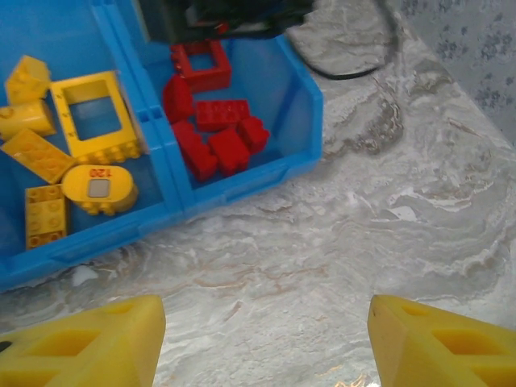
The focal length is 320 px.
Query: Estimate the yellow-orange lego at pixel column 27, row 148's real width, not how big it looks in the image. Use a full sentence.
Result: The yellow-orange lego at pixel column 27, row 148 is roughly 3.2 centimeters across.
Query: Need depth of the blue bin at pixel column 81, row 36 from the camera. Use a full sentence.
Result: From the lens, the blue bin at pixel column 81, row 36 is about 33.3 centimeters away.
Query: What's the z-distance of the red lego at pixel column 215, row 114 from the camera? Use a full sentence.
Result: The photo places the red lego at pixel column 215, row 114 at a depth of 37.1 centimeters.
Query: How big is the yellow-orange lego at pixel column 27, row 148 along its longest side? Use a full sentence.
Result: From one end to the other, the yellow-orange lego at pixel column 27, row 148 is roughly 6.4 centimeters.
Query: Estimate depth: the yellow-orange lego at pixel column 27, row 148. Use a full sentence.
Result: The yellow-orange lego at pixel column 27, row 148 is at a depth of 31.3 centimeters.
